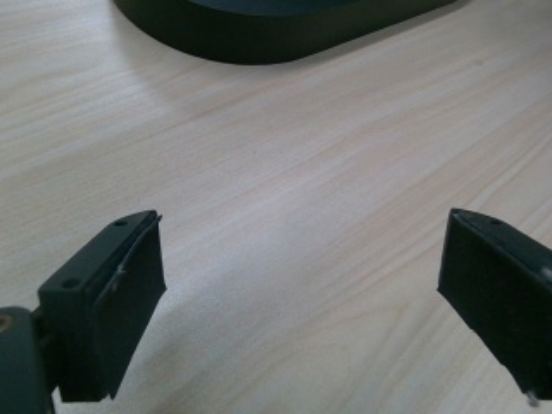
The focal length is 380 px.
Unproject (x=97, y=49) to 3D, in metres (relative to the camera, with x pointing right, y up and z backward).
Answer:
(-0.088, 0.078, -0.182)

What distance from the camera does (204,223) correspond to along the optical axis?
0.497 ft

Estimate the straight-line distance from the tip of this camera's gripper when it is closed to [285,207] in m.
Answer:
0.050

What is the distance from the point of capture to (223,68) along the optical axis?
0.637ft

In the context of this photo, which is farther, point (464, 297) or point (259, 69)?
point (259, 69)

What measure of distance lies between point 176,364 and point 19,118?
12.2 cm

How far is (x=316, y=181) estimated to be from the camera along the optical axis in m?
0.173

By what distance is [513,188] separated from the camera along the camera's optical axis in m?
0.197

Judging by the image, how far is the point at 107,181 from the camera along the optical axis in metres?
0.151

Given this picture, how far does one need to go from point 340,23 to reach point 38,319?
0.202 metres

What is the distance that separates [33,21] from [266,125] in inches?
5.02

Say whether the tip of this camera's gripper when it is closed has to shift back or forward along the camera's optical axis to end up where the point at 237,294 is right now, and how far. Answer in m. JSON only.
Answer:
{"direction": "forward", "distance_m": 0.027}

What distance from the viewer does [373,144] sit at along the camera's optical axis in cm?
19.1

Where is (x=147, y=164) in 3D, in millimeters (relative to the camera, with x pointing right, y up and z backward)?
(-55, 18, -158)

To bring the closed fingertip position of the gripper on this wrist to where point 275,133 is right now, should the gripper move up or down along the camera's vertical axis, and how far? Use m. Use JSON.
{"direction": "up", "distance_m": 0.043}

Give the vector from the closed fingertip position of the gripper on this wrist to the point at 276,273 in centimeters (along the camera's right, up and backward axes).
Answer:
(-0.6, -1.9, -3.4)

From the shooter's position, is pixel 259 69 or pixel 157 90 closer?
pixel 157 90

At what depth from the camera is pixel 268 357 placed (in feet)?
0.434

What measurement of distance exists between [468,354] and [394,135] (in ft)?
0.354

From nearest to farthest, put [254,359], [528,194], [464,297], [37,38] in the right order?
1. [464,297]
2. [254,359]
3. [37,38]
4. [528,194]

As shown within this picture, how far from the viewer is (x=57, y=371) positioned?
0.063 m

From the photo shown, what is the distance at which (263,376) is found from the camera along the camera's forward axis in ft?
0.424

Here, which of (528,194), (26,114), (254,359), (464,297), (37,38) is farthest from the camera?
(528,194)

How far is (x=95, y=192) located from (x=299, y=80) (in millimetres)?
118

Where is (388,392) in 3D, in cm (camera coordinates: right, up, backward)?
(4.1, -6.7, -13.6)

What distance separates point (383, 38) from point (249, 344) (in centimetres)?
20.0
